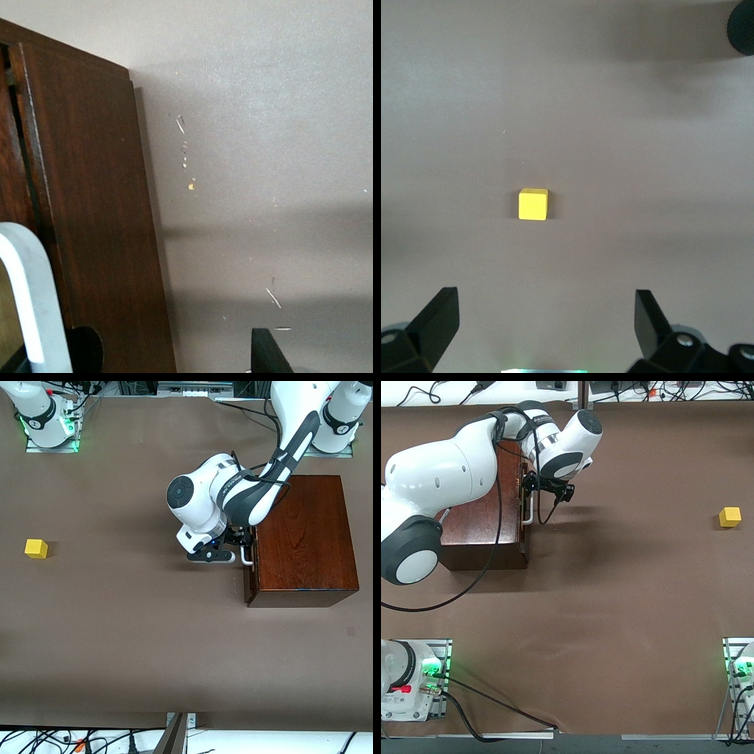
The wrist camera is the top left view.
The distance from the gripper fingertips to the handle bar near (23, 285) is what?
74 millimeters
